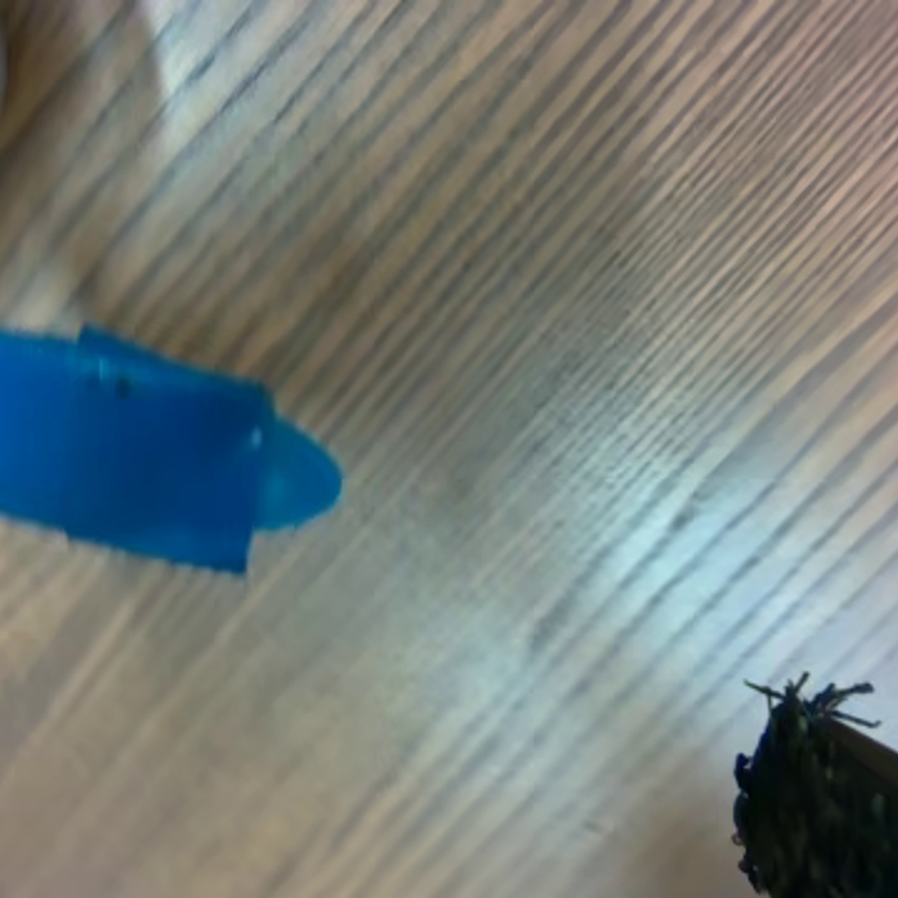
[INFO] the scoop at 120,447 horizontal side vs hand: left
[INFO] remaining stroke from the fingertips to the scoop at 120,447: 15 mm
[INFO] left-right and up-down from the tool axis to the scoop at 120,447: left by 29 mm; up by 31 mm
